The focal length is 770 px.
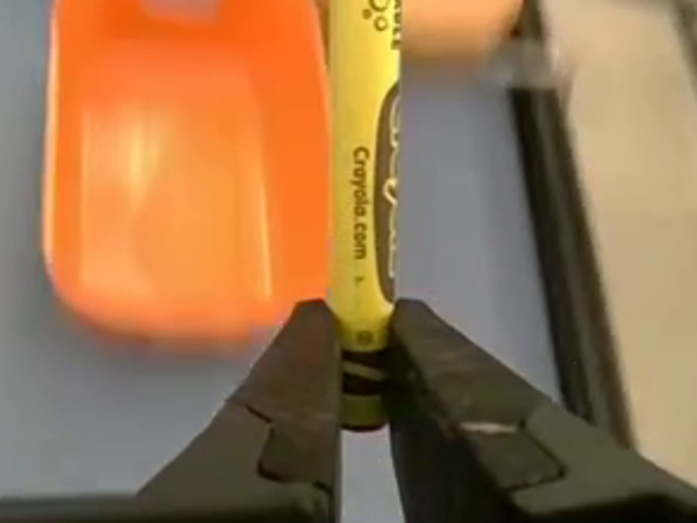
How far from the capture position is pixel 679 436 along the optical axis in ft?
4.749

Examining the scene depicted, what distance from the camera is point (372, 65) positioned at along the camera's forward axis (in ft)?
0.294

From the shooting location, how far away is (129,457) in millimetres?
273

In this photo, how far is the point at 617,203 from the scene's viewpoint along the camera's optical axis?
165.7 cm

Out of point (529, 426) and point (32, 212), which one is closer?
point (529, 426)

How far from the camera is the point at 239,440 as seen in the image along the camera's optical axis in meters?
0.067

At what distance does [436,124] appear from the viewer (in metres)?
0.399

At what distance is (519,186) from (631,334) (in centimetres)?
120.2

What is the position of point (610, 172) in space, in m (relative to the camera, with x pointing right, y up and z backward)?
(0.552, 0.192, -1.690)

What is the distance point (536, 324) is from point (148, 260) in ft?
0.591

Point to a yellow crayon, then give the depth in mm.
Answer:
[362, 77], 90 mm

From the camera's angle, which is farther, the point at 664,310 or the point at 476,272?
the point at 664,310

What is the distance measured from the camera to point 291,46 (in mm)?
324

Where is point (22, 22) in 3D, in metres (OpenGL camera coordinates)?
(-0.145, 0.107, -0.330)

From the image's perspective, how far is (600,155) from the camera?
1700mm

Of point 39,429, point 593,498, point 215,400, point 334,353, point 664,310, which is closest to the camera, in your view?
point 593,498

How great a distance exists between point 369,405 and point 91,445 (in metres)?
0.199

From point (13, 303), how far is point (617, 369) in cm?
25.6
